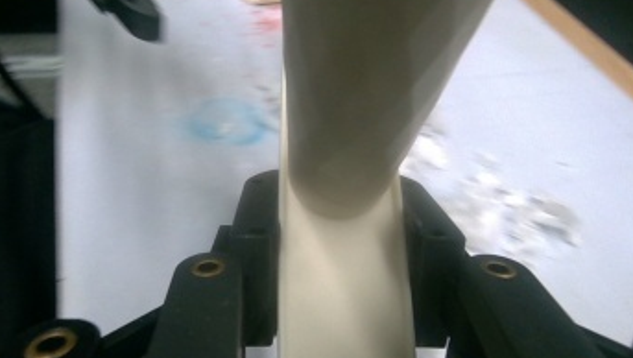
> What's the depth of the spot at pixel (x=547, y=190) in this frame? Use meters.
0.298 meters
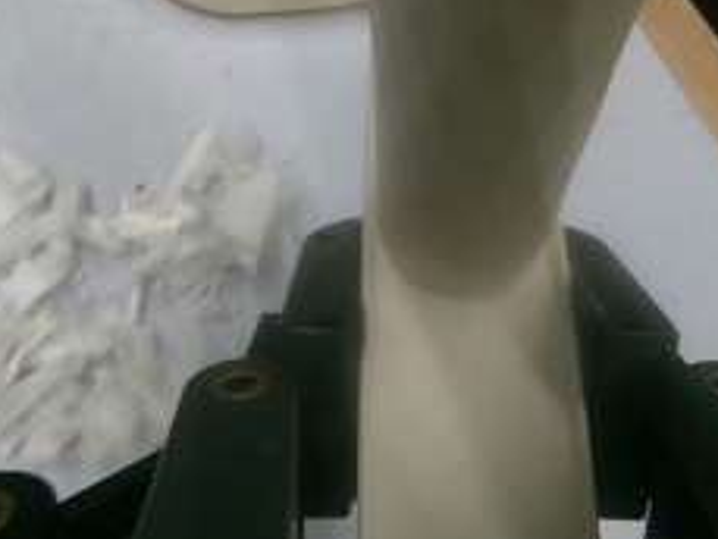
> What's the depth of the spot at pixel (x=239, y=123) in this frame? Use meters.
0.238 meters
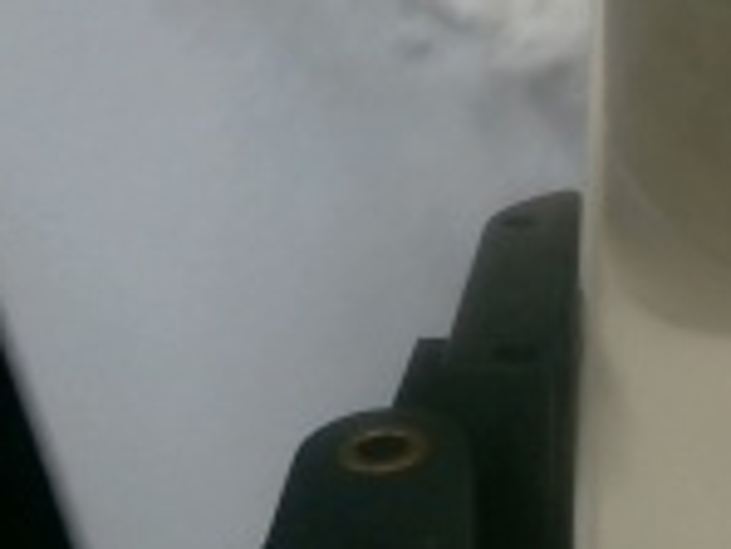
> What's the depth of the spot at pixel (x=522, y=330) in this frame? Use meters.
0.085 meters
